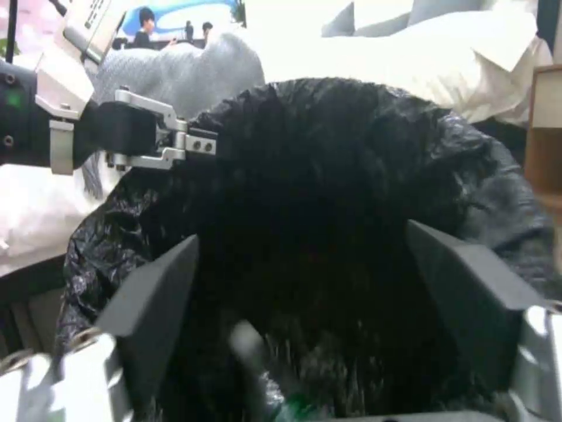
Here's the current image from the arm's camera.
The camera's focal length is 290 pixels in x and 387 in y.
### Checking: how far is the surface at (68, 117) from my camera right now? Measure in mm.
roughly 194 mm

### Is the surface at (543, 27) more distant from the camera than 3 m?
no

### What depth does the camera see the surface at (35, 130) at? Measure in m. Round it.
roughly 0.19 m

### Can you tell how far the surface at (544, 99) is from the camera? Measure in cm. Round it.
roughly 102 cm

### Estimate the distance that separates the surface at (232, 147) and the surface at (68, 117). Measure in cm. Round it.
roughly 13 cm

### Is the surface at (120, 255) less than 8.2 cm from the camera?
no

